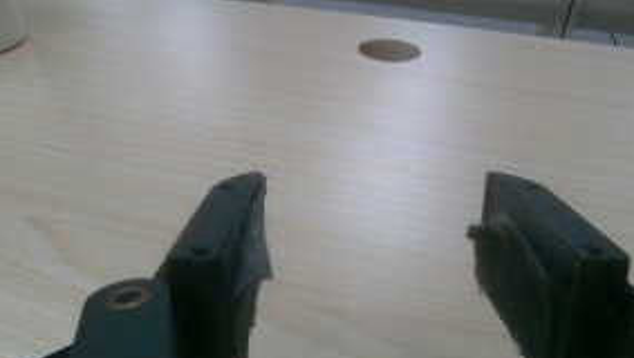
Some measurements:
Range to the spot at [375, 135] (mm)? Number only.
277
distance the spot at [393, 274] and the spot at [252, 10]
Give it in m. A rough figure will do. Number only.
0.35
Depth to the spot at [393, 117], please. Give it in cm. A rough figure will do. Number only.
29
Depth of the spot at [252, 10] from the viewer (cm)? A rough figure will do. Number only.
46
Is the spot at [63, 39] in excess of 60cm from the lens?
Nope
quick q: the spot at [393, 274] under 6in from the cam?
Nope
